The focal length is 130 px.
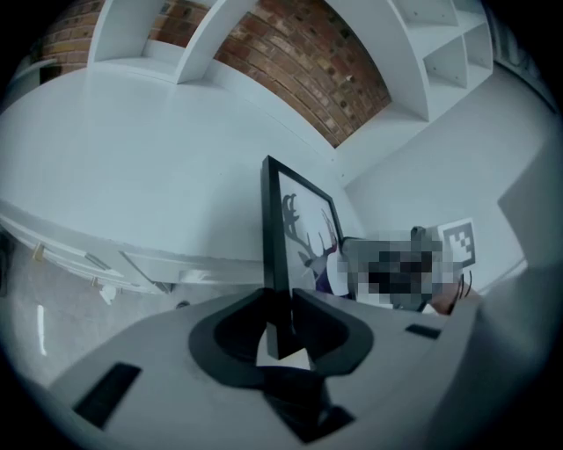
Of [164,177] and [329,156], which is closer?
[164,177]

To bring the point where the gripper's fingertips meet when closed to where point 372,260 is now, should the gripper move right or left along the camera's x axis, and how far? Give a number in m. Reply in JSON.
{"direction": "right", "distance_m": 0.112}

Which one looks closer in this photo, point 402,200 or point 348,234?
point 348,234

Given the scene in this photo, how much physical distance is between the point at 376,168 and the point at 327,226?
0.53 m

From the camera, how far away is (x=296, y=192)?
0.17 m

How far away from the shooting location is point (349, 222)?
386 mm

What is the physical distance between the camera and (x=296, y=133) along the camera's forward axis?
1.775 ft

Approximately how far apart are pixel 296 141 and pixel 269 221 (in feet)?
1.57

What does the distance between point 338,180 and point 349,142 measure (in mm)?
239

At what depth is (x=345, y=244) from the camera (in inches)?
7.28

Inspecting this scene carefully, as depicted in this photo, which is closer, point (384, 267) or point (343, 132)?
point (384, 267)

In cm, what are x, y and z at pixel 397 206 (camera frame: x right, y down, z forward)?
(47.2, -7.7, 42.9)

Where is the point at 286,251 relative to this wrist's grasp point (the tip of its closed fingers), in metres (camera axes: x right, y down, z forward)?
(-0.002, -0.029, 0.013)

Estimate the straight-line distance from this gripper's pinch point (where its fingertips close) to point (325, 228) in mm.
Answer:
97

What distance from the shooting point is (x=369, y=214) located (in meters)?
0.51

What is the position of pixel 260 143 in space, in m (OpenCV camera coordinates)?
(-0.039, -0.169, 0.248)

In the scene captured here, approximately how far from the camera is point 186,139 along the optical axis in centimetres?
12.7

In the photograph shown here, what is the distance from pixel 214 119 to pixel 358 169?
1.972 feet

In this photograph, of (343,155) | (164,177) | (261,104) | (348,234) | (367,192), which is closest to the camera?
(164,177)

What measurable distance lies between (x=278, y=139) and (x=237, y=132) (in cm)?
16.2

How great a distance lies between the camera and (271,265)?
4.30 inches

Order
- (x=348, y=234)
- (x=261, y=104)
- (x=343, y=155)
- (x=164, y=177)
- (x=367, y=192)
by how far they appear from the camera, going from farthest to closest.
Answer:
(x=343, y=155), (x=367, y=192), (x=261, y=104), (x=348, y=234), (x=164, y=177)

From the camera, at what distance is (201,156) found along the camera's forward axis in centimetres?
13.1

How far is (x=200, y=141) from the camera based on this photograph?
140 mm

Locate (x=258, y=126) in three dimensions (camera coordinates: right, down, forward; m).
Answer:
(-0.056, -0.258, 0.296)

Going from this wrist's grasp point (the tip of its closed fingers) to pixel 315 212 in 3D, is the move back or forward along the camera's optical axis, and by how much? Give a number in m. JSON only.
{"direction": "forward", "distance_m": 0.065}

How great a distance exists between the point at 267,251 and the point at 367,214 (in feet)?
1.84
